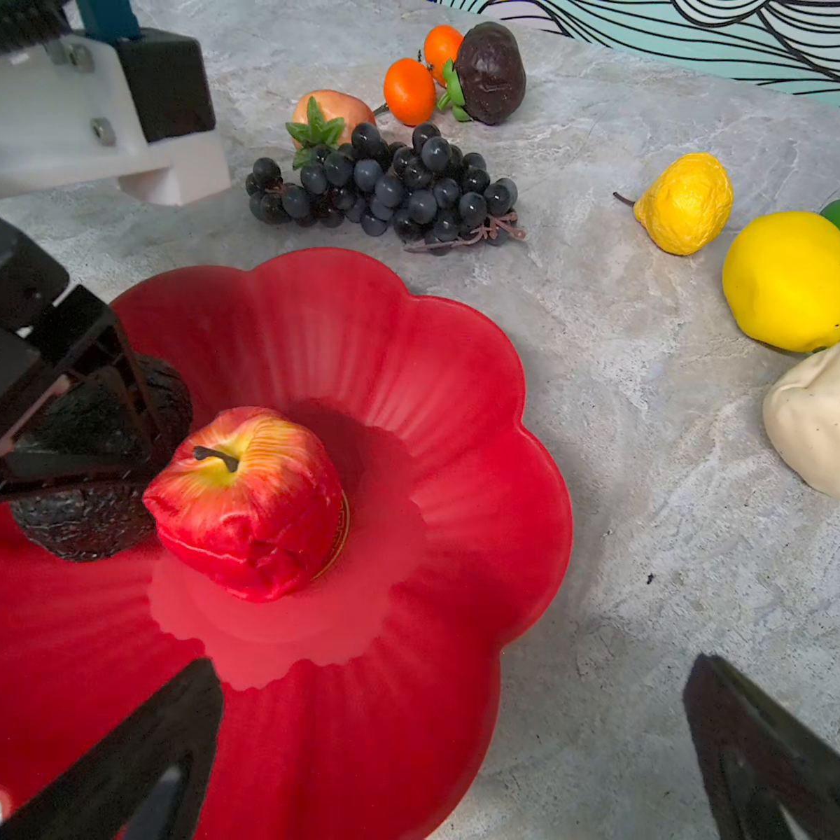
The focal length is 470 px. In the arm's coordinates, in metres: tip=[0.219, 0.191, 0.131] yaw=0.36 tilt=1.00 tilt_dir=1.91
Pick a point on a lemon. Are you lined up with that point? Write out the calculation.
Lemon: pixel (790, 267)
Where the gripper would land, going straight down: (441, 695)
Error right in the picture ≈ 0.192 m
Error up in the picture ≈ 0.193 m
Picture right, in the arm's axes = (cos(yaw), sin(yaw)) = (cos(0.36), sin(0.36)) = (0.936, 0.352)
Picture up, in the arm's axes = (-sin(yaw), cos(yaw)) = (-0.352, 0.936)
Move = error right · picture right + error up · picture up = 0.192 · (0.936, 0.352) + 0.193 · (-0.352, 0.936) = (0.112, 0.248) m
Goal = tip + move = (0.219, 0.191) + (0.112, 0.248) = (0.331, 0.439) m
Length of the move = √(0.112² + 0.248²) = 0.272 m
Lined up (within 0.02 m)? 0.272 ≥ 0.02, so no
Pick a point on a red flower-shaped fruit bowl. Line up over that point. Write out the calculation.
Red flower-shaped fruit bowl: pixel (38, 642)
Where the gripper would land, going straight down: (441, 695)
Error right in the picture ≈ -0.159 m
Error up in the picture ≈ 0.018 m
Picture right, in the arm's axes = (cos(yaw), sin(yaw)) = (cos(0.36), sin(0.36)) = (0.936, 0.352)
Picture up, in the arm's axes = (-sin(yaw), cos(yaw)) = (-0.352, 0.936)
Move = error right · picture right + error up · picture up = -0.159 · (0.936, 0.352) + 0.018 · (-0.352, 0.936) = (-0.155, -0.039) m
Goal = tip + move = (0.219, 0.191) + (-0.155, -0.039) = (0.064, 0.152) m
Length of the move = √((-0.155)² + (-0.039)²) = 0.160 m
Lined up before moving (within 0.02 m)? 0.160 ≥ 0.02, so no
